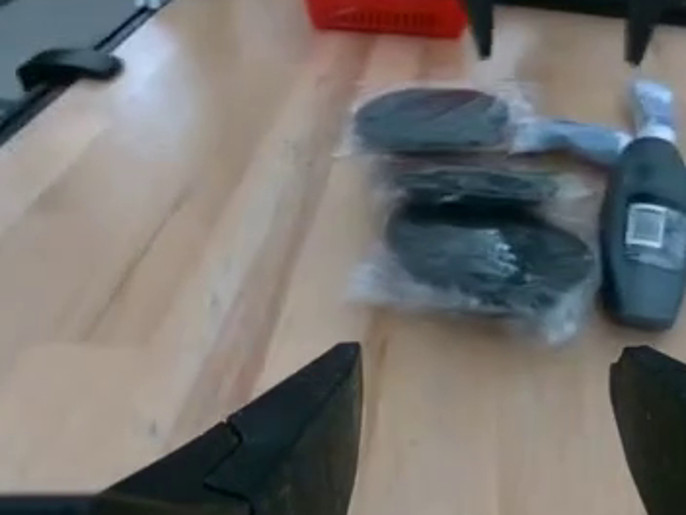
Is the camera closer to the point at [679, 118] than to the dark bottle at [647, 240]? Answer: Nope.
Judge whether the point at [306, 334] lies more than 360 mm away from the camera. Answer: Nope.
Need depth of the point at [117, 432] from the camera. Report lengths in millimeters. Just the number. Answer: 240
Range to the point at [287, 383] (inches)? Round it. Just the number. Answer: 4
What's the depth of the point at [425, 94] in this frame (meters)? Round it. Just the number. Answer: 0.40
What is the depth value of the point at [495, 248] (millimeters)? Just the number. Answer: 282
